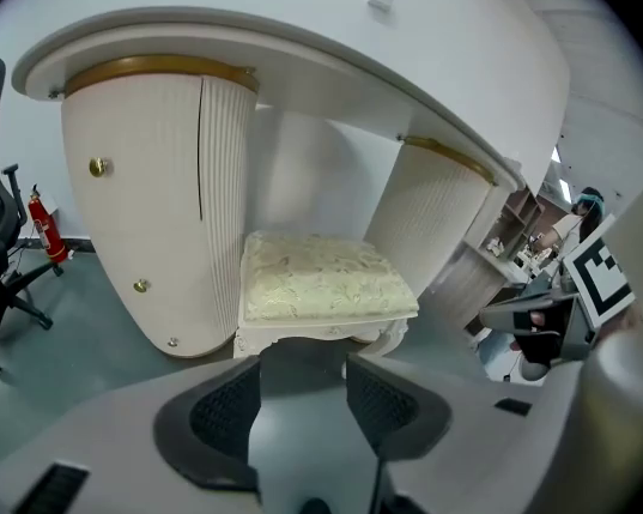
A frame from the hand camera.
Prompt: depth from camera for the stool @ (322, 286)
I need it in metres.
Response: 0.294 metres

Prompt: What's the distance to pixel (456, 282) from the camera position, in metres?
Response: 0.983 metres

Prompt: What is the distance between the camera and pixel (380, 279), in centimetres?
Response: 35.6 centimetres

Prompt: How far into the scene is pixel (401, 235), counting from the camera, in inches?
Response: 18.1 inches

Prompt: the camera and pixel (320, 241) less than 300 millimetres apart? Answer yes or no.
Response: no

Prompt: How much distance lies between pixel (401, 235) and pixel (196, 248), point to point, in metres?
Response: 0.468 metres

